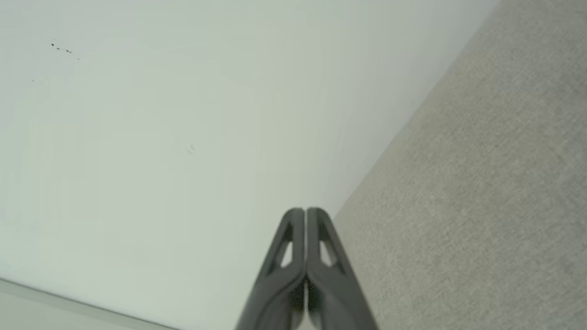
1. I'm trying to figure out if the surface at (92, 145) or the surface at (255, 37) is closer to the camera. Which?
surface at (255, 37)
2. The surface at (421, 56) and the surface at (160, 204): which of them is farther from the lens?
surface at (160, 204)
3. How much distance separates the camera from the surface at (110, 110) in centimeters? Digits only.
69.7
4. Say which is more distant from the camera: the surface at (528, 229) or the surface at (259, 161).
surface at (259, 161)
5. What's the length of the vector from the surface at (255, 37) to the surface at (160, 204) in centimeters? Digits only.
42.4
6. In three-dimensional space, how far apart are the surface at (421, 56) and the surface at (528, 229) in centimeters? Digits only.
44.6
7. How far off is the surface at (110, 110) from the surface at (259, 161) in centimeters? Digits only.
29.1
